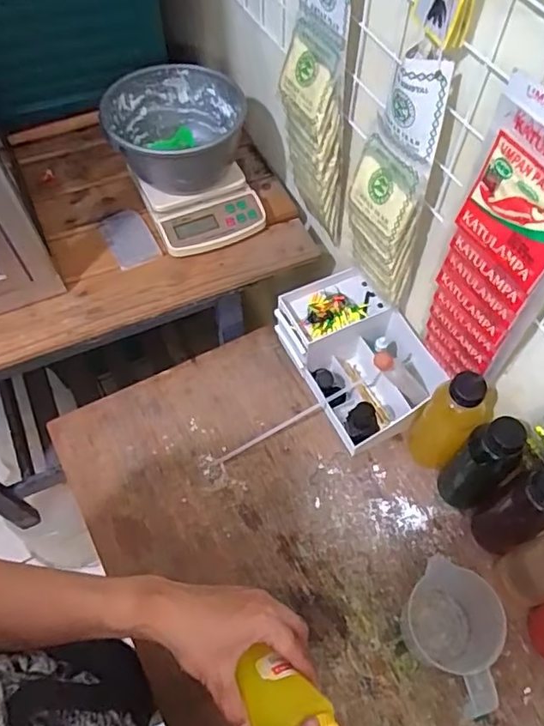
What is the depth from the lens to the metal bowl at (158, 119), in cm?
80.7
